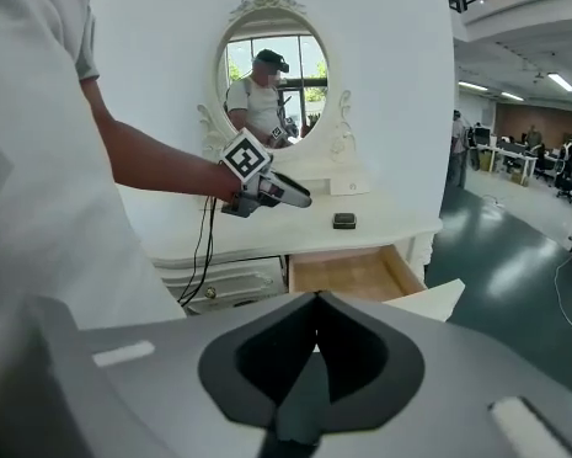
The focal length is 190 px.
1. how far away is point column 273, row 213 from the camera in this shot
68 cm
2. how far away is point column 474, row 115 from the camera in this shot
266 cm
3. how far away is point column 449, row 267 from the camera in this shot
121 cm
